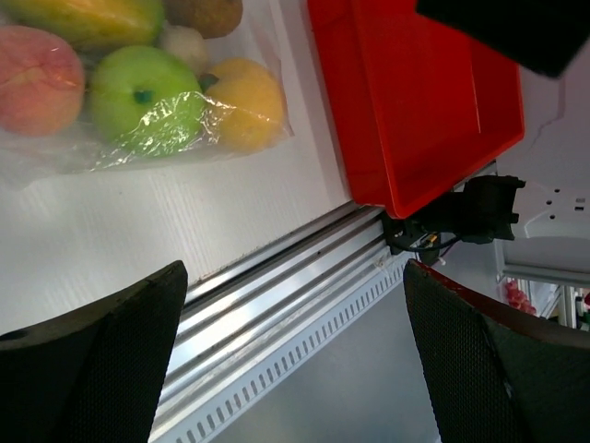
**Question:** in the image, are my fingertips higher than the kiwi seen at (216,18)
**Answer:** No.

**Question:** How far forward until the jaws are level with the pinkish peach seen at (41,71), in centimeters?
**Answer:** I'd say 12.5 cm.

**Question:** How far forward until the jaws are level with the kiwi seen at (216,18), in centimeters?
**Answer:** I'd say 23.5 cm.

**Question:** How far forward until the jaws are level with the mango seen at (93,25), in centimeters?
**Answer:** I'd say 17.3 cm.

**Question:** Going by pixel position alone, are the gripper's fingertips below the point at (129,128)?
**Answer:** Yes.

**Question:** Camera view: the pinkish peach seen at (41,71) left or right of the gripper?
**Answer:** Left for the pinkish peach seen at (41,71).

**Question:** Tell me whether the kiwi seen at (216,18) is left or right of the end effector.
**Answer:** For the kiwi seen at (216,18), it's left.

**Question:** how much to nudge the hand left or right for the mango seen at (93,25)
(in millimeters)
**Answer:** Maybe 134 mm to the left.

